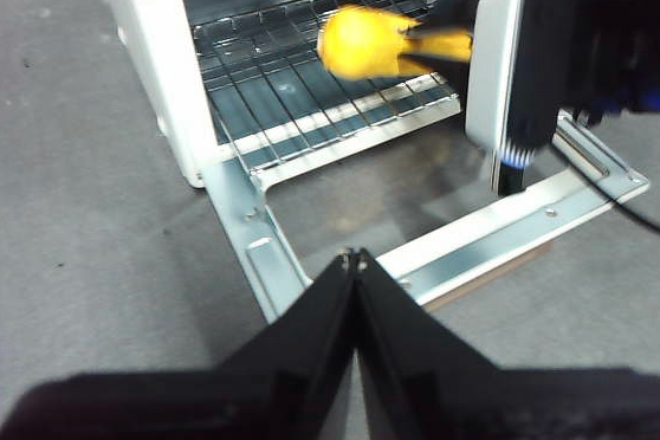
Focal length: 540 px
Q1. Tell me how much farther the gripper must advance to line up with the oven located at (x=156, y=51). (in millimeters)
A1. 195 mm

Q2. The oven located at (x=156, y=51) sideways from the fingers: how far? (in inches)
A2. left: 4.3 in

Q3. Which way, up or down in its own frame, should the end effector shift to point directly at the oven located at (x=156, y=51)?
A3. up

